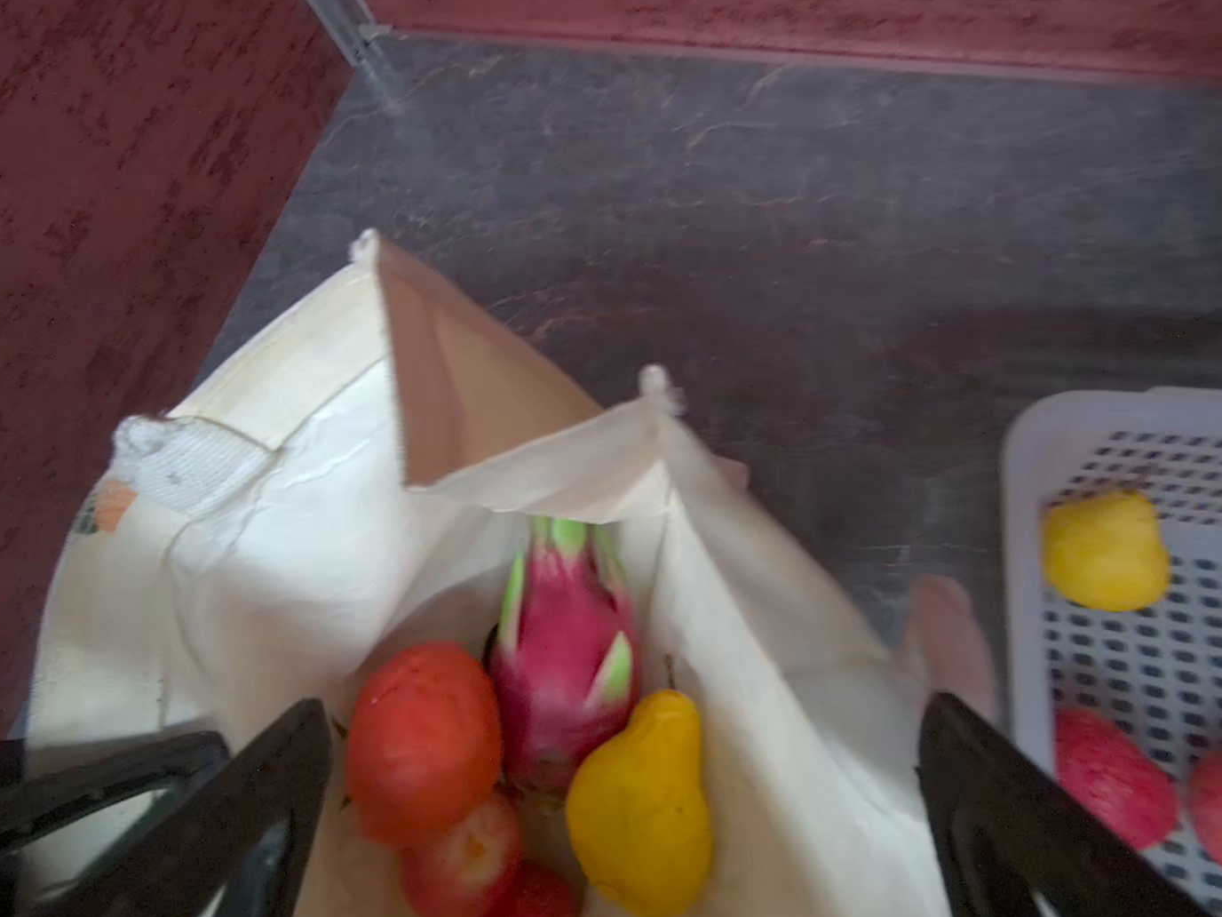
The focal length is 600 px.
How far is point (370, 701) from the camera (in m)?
0.27
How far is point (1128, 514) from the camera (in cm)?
29.4
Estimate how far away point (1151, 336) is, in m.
0.38
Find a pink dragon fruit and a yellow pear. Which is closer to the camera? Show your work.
Pink dragon fruit: at (563, 666), depth ≈ 29.8 cm
Yellow pear: at (639, 829), depth ≈ 25.8 cm
Compare the depths: 25.8 < 29.8
Answer: yellow pear
